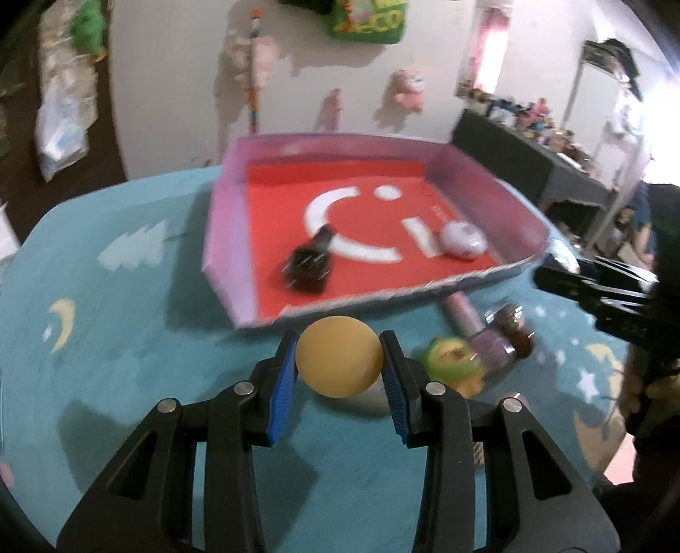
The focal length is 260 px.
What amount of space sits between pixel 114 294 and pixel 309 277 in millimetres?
184

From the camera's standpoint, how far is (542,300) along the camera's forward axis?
0.23 metres

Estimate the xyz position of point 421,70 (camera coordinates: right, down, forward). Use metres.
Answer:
(0.425, -1.014, 0.988)

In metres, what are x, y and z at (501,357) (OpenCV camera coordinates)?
(0.123, 0.064, 0.161)

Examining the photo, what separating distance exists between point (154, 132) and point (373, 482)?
1370 millimetres

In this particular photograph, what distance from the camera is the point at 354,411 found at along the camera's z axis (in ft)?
0.48

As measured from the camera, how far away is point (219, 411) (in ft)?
0.21

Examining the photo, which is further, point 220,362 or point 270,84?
point 270,84

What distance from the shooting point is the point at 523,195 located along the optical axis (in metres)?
0.96

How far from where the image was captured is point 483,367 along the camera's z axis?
156 millimetres

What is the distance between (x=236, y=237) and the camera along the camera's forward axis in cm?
22.3

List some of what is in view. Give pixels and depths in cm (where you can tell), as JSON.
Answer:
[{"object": "white rounded case", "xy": [463, 240], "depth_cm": 24.3}, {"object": "brownish bottle", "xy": [517, 330], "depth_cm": 17.8}, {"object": "pink box", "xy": [225, 230]}, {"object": "pink nail polish bottle", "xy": [480, 336], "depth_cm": 17.2}, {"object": "dark nail polish bottle", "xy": [308, 262], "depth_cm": 19.6}]

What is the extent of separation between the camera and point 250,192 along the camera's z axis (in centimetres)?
29.3

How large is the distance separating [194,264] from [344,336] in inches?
6.69

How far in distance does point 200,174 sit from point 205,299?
0.776 ft

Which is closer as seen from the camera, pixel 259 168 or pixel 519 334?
pixel 519 334

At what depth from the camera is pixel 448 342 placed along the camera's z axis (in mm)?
158
